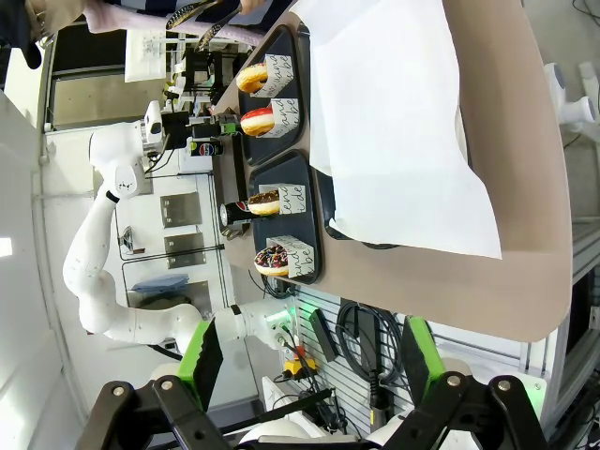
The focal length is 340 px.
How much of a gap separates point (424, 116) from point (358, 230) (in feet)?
0.617

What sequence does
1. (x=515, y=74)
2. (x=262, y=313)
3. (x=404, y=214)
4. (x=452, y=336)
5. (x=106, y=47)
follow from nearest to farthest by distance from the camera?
(x=515, y=74)
(x=404, y=214)
(x=452, y=336)
(x=262, y=313)
(x=106, y=47)

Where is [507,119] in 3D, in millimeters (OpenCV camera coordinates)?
(199, -108, 264)

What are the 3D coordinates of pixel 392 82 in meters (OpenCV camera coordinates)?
(0.108, -0.171, 0.344)

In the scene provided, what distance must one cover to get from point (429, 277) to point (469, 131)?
0.589ft

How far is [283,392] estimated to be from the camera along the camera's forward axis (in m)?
1.016

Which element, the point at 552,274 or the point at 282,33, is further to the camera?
the point at 282,33

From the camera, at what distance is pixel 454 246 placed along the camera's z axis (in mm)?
308

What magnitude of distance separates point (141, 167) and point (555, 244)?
73.4cm

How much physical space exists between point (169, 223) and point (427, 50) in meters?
2.827

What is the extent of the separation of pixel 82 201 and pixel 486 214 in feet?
9.321

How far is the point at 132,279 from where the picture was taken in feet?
9.150

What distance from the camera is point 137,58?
76.13 inches

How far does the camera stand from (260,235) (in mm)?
798

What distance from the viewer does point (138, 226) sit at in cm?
275.0

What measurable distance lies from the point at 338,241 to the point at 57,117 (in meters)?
3.422

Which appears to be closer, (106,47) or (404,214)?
(404,214)

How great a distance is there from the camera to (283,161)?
65.0cm

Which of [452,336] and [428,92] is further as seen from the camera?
[452,336]

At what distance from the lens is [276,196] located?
622 mm

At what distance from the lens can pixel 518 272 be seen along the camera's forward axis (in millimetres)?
280

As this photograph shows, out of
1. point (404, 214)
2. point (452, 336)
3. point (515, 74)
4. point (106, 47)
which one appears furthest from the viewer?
point (106, 47)

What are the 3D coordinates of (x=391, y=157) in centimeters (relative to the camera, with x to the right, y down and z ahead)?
(10.9, -8.8, 37.2)
